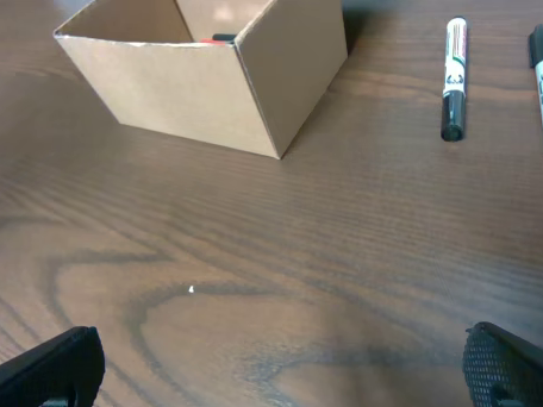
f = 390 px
Compared with the jaws, the box near x=230, y=94 is off to the left.
The camera sees the box near x=230, y=94 at a depth of 10.2 in.
To point straight at the box near x=230, y=94, the robot's hand shifts in its camera picture up.
